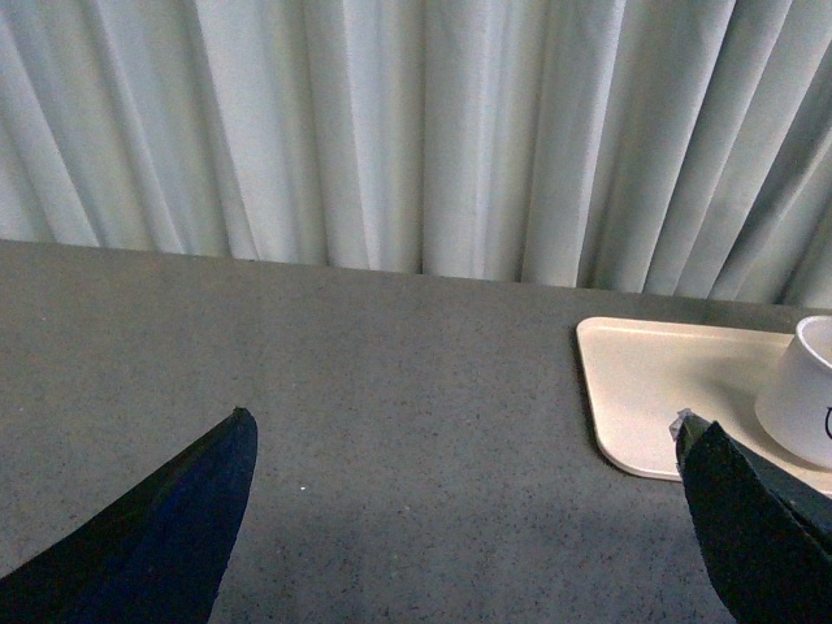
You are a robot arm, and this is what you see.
**Question:** distance left right from fingers to the mug? A rough figure will do. Tell me briefly.
**Answer:** Looks like 28 cm right.

**Question:** Give the along-axis distance from the fingertip plane to the mug. A rough figure will do. Tell me briefly.
**Answer:** The mug is 22 cm ahead.

